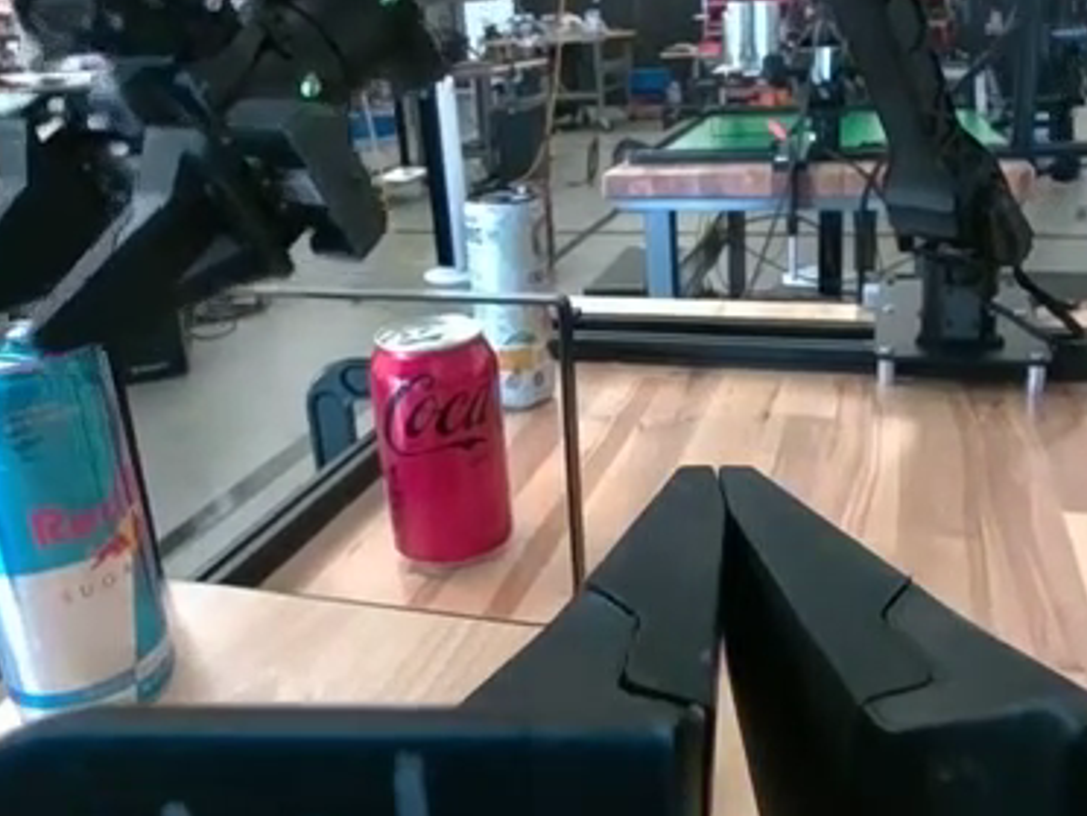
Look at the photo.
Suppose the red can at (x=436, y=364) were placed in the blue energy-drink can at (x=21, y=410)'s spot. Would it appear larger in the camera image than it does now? Yes
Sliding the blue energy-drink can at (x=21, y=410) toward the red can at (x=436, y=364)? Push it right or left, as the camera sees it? Right
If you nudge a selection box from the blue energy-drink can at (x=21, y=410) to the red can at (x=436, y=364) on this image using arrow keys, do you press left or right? Right
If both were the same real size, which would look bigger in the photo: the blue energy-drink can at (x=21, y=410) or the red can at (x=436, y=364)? The blue energy-drink can
